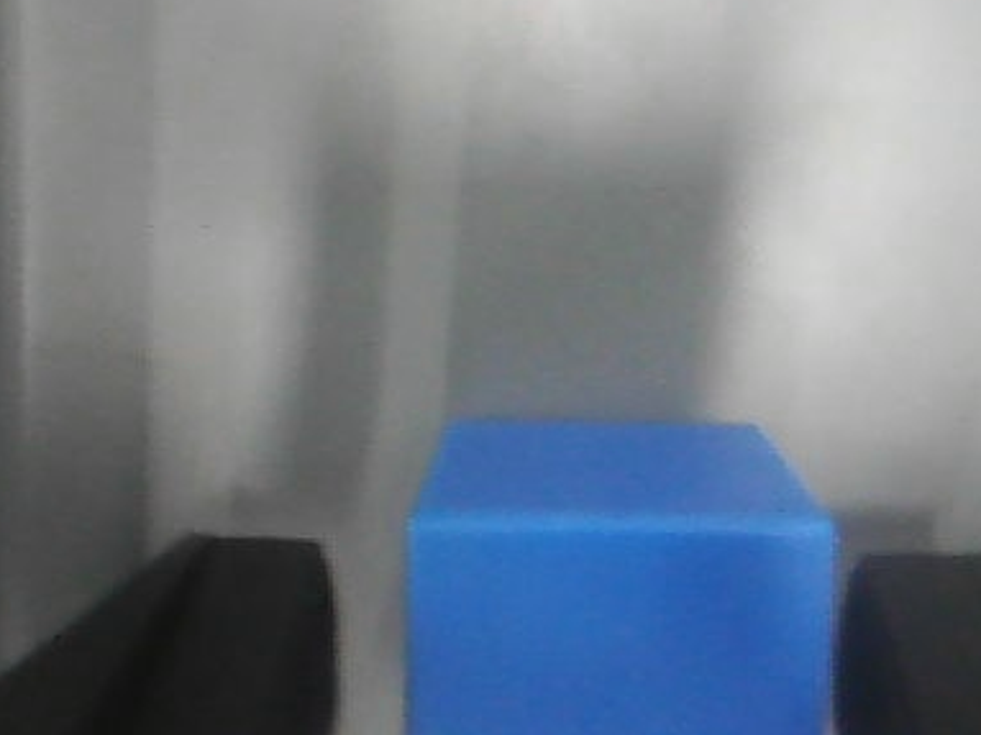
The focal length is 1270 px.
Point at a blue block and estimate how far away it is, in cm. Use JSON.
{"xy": [621, 582], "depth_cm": 10.2}
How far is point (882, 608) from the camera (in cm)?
10.8
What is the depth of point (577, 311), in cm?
13.3
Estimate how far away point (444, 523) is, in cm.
10.1
